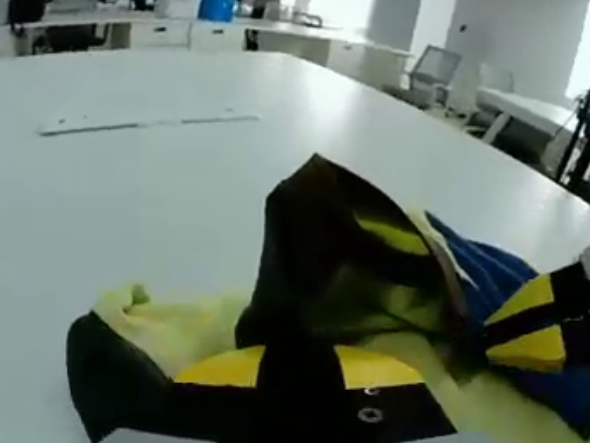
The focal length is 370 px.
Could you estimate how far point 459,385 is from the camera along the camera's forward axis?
0.570 ft

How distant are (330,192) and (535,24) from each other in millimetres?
5083

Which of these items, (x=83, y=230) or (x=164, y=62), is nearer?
(x=83, y=230)

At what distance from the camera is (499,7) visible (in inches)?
145.46

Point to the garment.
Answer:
[332, 257]

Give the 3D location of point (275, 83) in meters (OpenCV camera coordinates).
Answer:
(-0.041, -0.283, 0.716)

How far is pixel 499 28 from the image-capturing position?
378.9 centimetres

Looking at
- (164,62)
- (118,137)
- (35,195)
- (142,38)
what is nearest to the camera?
(35,195)

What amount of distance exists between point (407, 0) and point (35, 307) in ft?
15.07

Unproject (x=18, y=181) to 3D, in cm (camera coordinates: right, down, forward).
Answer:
(-24.5, -3.0, 25.5)

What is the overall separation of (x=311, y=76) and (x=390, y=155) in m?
0.47

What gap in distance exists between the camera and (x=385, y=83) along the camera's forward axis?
3427mm

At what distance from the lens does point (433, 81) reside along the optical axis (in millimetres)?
2891

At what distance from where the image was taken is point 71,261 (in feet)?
0.66

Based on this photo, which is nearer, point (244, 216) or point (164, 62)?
point (244, 216)

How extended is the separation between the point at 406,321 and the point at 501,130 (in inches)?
85.56

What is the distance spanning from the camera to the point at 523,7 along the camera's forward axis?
3447 mm

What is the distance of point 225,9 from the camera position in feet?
7.32
